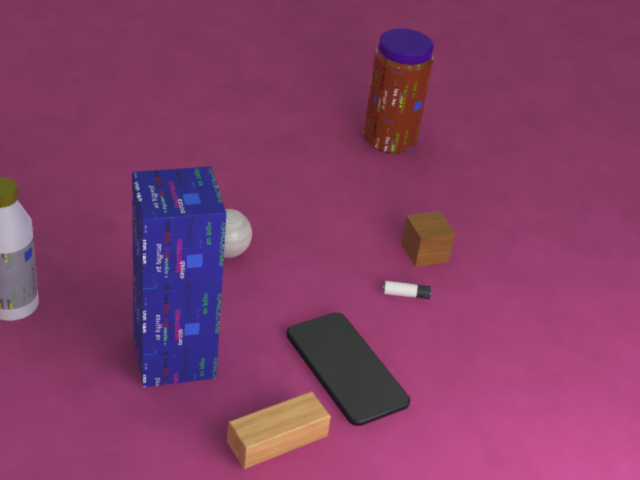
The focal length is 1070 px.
1. How far apart, point to point, are the cube located at (427,238) and the battery located at (407,290)?
Around 0.07 metres.
2. What is the distance between the camera and the block located at (278,429)?
Around 0.96 metres.
3. How far from the camera would you say the jar located at (398,90) is?
Around 1.30 metres.
4. Nearer to camera: the spot at pixel (203,178), or the battery located at (407,290)?
The spot at pixel (203,178).
5. Can you tell me which is farther away, the cube located at (427,238) or the spot at pixel (188,273)?
The cube located at (427,238).
6. How far is the spot at pixel (59,229) from where the picture was taken?
Around 1.19 metres.
7. Tell me the distance from the camera to the spot at pixel (297,347).
Around 1.07 metres.
8. how far away is the block located at (278,429) from the spot at pixel (483,197)
Around 0.48 metres.
